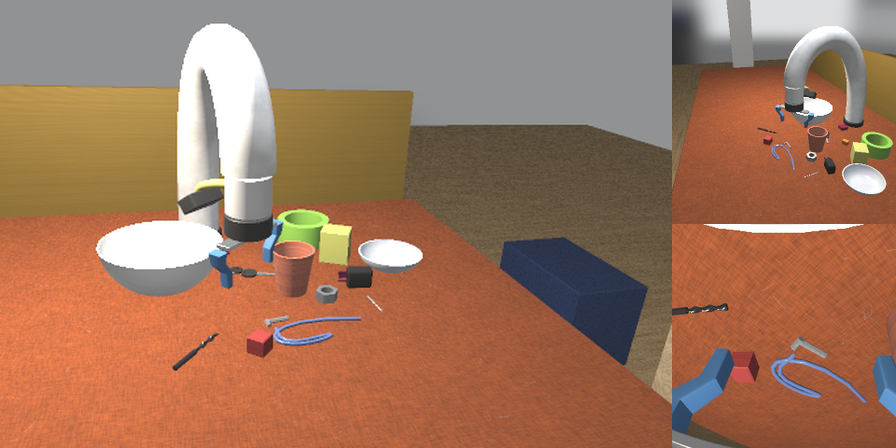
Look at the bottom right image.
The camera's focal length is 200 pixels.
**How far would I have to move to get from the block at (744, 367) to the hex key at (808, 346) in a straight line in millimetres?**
It comes to 70 mm.

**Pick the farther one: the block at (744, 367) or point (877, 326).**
It would be the block at (744, 367).

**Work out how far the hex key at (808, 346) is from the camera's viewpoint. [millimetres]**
Around 196 mm.

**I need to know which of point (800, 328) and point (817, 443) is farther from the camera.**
I think point (817, 443).

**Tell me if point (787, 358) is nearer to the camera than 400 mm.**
yes

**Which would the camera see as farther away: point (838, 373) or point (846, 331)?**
I think point (838, 373).

